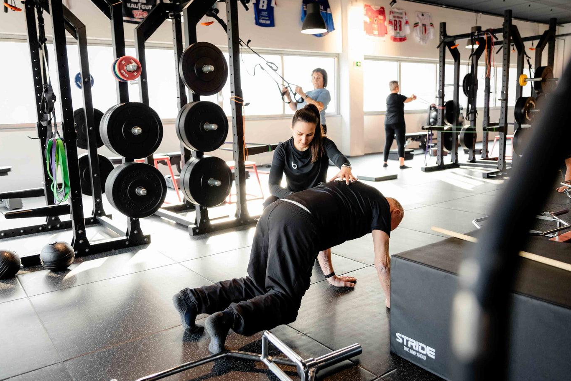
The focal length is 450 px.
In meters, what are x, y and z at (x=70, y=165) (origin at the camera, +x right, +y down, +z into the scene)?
(-1.68, -0.19, 3.54)

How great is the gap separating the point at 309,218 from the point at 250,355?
655 millimetres

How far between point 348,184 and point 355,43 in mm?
8261

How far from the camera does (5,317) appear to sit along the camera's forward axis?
8.28 ft

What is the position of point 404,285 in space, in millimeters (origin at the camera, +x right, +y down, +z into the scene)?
(491, 392, 1864)

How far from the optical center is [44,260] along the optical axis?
127 inches

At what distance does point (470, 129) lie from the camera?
7736 mm

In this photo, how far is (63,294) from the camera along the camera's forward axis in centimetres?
283

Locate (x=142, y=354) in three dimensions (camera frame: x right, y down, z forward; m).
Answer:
(-0.67, 0.76, 2.10)

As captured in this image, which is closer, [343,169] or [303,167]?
[343,169]

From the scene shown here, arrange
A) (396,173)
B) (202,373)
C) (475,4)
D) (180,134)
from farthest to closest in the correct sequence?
(475,4) → (396,173) → (180,134) → (202,373)

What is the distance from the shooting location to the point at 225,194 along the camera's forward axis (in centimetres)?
415

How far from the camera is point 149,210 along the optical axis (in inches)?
145

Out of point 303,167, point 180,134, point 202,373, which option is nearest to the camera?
point 202,373

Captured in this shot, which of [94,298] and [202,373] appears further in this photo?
[94,298]

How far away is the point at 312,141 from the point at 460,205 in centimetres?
289

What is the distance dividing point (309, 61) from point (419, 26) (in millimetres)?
3213

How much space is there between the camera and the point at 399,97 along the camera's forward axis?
7751mm

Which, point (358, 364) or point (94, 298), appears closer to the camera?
point (358, 364)

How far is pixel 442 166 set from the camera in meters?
7.93

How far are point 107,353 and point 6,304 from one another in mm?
1026

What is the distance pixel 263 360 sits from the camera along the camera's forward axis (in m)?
1.94

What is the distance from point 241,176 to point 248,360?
101 inches
